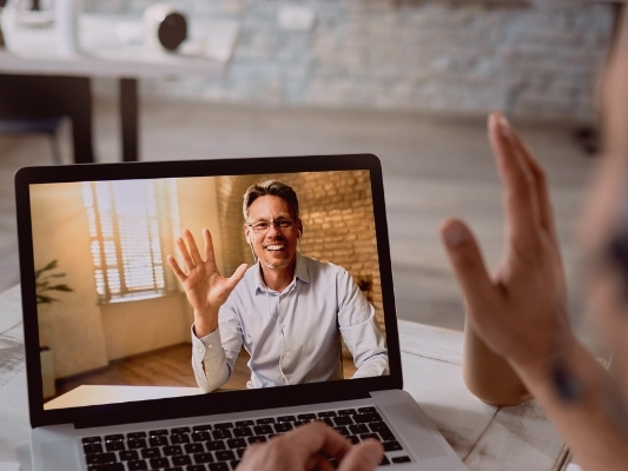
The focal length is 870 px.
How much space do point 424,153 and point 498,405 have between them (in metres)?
3.42

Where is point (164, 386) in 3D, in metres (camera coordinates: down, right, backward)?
(0.16, -0.16, -0.92)

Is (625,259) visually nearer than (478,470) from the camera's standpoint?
Yes

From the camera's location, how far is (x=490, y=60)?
16.0 ft

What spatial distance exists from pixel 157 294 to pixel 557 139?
4.03 m

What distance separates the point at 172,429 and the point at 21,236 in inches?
10.0

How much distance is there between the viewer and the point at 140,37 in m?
2.53

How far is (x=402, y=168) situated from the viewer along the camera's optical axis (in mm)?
4082

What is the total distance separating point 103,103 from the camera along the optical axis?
508 centimetres

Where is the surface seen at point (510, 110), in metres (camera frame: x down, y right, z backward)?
(-0.73, 1.14, -4.95)

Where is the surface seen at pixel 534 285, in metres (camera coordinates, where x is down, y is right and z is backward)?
(0.04, 0.19, -0.74)

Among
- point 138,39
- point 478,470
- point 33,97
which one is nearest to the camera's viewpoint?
point 478,470

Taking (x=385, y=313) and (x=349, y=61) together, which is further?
(x=349, y=61)

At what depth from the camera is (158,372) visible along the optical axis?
92cm

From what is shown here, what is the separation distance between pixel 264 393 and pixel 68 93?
2144 mm

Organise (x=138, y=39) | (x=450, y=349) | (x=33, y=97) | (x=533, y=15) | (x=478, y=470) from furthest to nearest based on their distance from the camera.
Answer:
(x=533, y=15) → (x=33, y=97) → (x=138, y=39) → (x=450, y=349) → (x=478, y=470)

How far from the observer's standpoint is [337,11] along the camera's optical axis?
4.86 m

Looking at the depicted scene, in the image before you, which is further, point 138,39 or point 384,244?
point 138,39

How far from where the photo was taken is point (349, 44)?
4943 millimetres

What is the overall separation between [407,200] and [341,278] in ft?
9.06

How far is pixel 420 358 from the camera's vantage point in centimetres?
111

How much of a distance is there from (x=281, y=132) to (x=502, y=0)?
1.43m

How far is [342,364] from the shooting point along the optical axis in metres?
0.97
